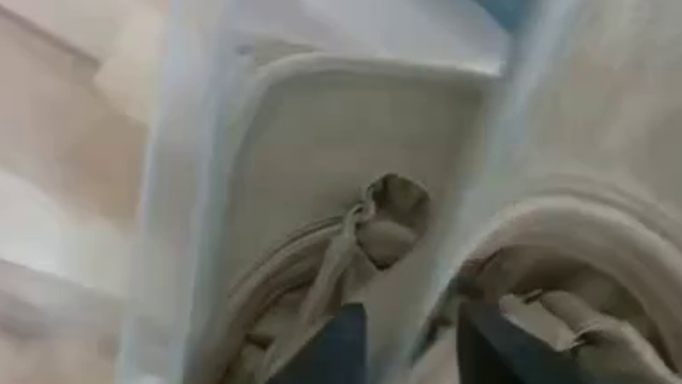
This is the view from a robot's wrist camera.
The point at (232, 74) has a depth from the camera of 268 millimetres.
The point at (0, 112) lies at roughly 241 millimetres from the camera.
The estimated depth of the point at (282, 90) from the camera is 276 millimetres.
In this image, the depth of the point at (151, 40) is roughly 256 millimetres.
A string stretched from the point at (340, 78) to the point at (0, 112) would measure 144 millimetres.
Straight-line distance, the point at (151, 318) to the point at (232, 74): 116 millimetres.
Taking depth into account, the point at (282, 90) and the point at (151, 40) are 60 millimetres apart.
Along the camera's viewing axis, the point at (340, 78) is 284 millimetres out.
